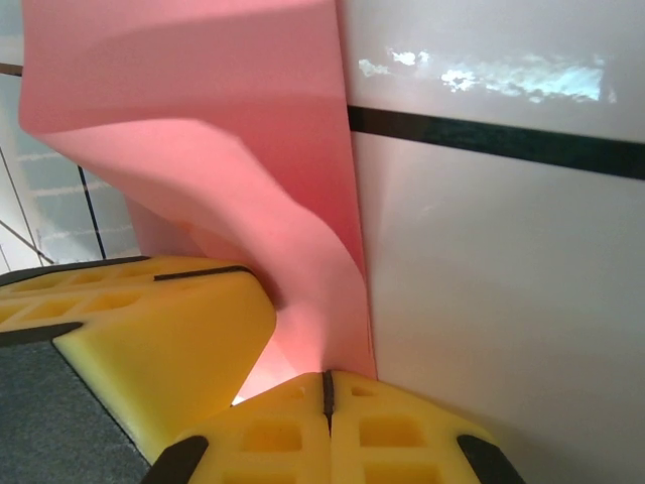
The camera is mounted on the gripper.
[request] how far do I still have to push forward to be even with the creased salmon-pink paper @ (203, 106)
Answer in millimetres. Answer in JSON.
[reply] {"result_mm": 19}
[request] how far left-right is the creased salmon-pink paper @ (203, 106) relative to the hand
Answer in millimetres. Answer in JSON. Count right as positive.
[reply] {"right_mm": -27}
